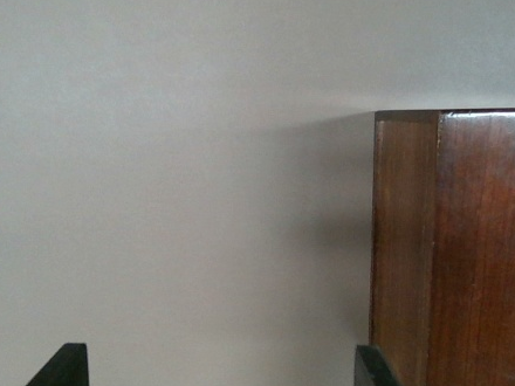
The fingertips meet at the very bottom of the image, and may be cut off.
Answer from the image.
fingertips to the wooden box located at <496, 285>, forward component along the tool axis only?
About 22.8 cm, forward only.
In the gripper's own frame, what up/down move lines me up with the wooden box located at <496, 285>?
You'd move 3.5 cm down.
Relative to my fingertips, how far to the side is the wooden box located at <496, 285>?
Roughly 22.6 cm to the right.
